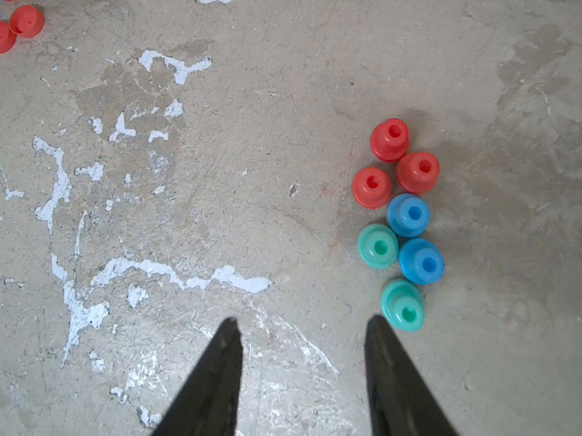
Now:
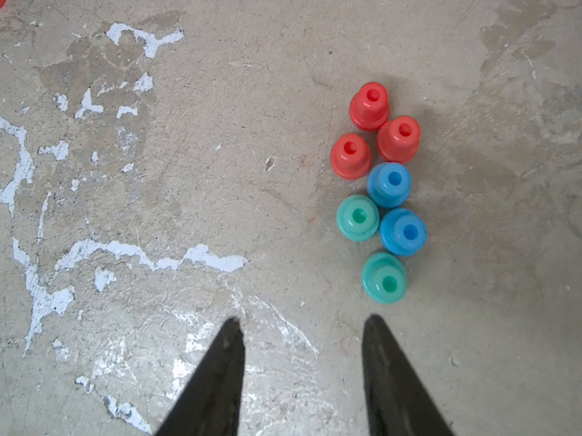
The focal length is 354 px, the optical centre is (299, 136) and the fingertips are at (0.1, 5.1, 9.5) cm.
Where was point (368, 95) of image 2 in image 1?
[390, 131]
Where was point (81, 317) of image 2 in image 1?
[115, 331]
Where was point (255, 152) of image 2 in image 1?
[279, 179]
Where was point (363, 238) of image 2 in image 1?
[383, 266]
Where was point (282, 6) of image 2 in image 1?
[306, 37]
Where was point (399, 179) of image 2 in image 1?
[419, 213]
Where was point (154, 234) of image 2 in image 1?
[183, 255]
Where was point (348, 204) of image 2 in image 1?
[370, 234]
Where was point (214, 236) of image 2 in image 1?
[240, 258]
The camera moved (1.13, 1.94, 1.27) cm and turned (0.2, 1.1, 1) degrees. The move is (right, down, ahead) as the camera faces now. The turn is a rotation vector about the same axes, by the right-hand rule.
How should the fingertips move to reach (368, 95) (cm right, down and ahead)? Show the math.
Match in image 1: (390, 131)
Lens distortion: small, but non-square pixels can throw off triangulation
Depth by eye ≈ 21.3 cm
Right of the camera ≈ 4.1 cm
Down from the camera ≈ -2.3 cm
Offset = (right, down, depth) - fingertips = (4.1, -2.3, 21.3) - (0.1, 5.1, 9.5) = (4.0, -7.4, 11.8) cm
Between the fingers? no
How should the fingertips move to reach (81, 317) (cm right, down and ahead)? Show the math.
Match in image 1: (115, 331)
Lens distortion: small
Corrected for the turn = (115, 331) rotated by (-0.2, -1.1, -1) degrees = (109, 338)
Shift in x = 109 - 81 = 28 px
Pixels from centre = 109 - 299 = -190 px
Depth = (focal length · move right - pixels from centre · move ahead) / shift = (354 · 1.13 - (-190) · 1.27) / 28 = (400.02 - (-241.3)) / 28 = 641.32 / 28 = 22.9 cm
Right of the camera ≈ -14.2 cm
Down from the camera ≈ 11.0 cm
Offset = (right, down, depth) - fingertips = (-14.2, 11.0, 22.9) - (0.1, 5.1, 9.5) = (-14.3, 5.9, 13.4) cm
Between the fingers? no
